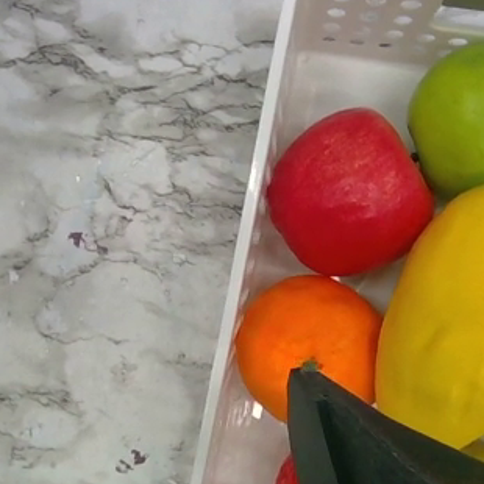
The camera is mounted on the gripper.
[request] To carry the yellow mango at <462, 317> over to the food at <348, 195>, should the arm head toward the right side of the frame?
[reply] no
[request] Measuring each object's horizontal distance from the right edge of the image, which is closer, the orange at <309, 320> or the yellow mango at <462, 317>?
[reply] the yellow mango
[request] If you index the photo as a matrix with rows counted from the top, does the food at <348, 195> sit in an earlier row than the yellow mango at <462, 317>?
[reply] yes
